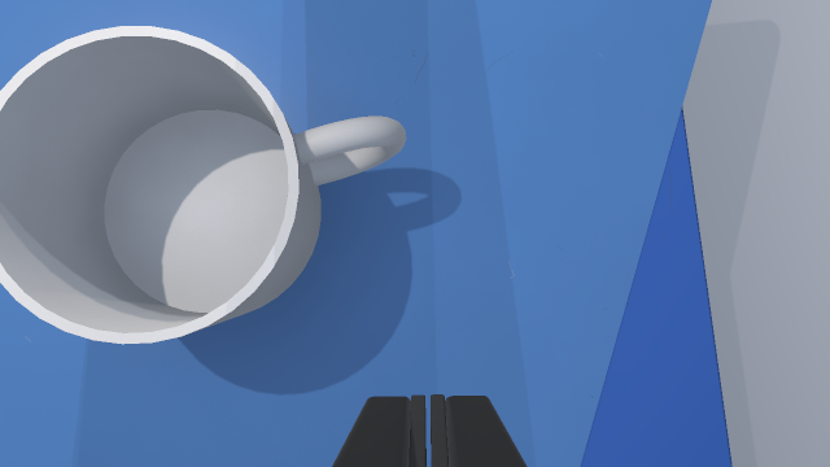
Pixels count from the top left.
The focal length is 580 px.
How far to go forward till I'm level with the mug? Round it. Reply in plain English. To be level with the mug, the gripper must still advance 0.15 meters.
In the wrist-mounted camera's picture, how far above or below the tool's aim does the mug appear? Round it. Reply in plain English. In the gripper frame, the vertical correction needed to align with the mug is 0.01 meters up.
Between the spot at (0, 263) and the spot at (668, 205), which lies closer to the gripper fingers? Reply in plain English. If you compare the spot at (0, 263) and the spot at (668, 205), the one nearest the gripper jaws is the spot at (0, 263).
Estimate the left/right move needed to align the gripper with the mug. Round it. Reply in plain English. Relative to the jaws, the side-to-side position of the mug is 0.11 meters left.
